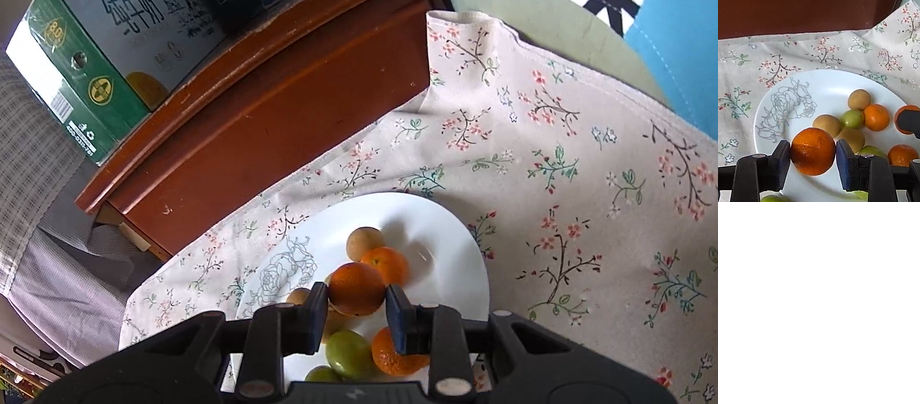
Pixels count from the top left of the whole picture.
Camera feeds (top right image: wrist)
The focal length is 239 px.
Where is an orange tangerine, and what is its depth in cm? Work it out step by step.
Position in the image: (812, 151)
Edge pixels: (813, 127), (813, 175)
Size in the image = 175 - 127 = 48 px
Real size: about 3.0 cm
Distance = focal length * real size / size in the image = 239 * 3.0 / 48 = 14.9 cm
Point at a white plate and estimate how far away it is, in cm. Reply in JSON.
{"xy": [782, 119], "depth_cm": 25.1}
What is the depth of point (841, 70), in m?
0.328
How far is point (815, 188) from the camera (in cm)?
20.5
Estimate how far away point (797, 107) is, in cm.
27.6
